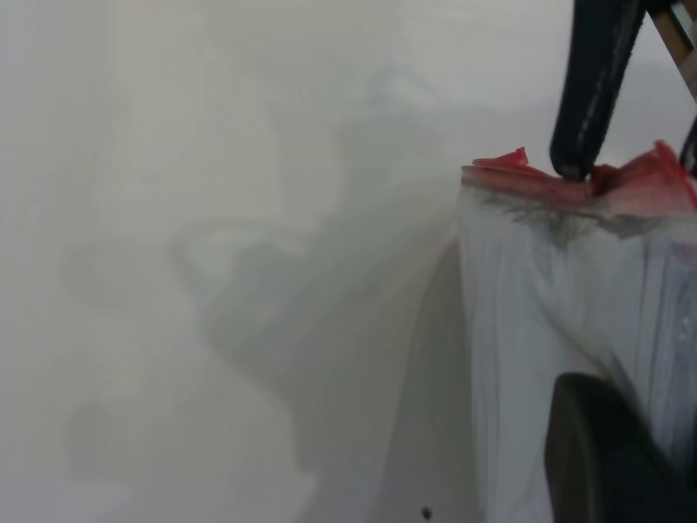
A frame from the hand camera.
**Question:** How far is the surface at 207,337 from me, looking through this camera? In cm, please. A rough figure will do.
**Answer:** Maybe 28 centimetres.

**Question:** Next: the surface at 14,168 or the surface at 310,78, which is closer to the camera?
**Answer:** Closer: the surface at 14,168

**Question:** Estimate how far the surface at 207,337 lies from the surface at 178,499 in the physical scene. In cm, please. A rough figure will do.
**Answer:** Roughly 7 centimetres.

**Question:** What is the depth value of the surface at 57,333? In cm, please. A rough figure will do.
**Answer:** Somewhere near 26 centimetres.

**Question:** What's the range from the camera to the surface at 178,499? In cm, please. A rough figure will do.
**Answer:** 24 centimetres, roughly.

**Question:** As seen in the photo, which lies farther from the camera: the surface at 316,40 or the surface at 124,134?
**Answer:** The surface at 316,40 lies farther out.

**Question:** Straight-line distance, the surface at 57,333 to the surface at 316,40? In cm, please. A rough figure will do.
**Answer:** ~23 centimetres

